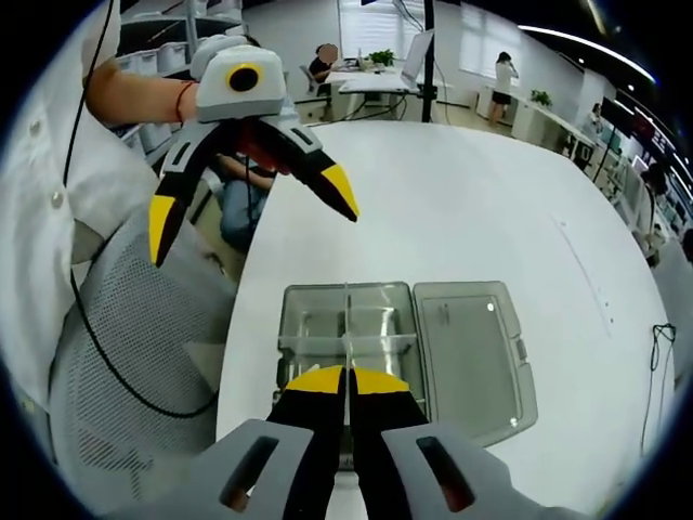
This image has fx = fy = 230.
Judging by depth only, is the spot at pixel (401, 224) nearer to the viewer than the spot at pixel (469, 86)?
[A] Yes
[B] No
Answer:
[A]
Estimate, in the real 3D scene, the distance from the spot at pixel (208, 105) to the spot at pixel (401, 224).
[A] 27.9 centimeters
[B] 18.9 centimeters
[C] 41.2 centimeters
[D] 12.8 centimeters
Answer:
[A]
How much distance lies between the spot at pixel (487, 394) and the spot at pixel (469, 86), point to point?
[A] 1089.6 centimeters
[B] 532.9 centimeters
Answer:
[B]
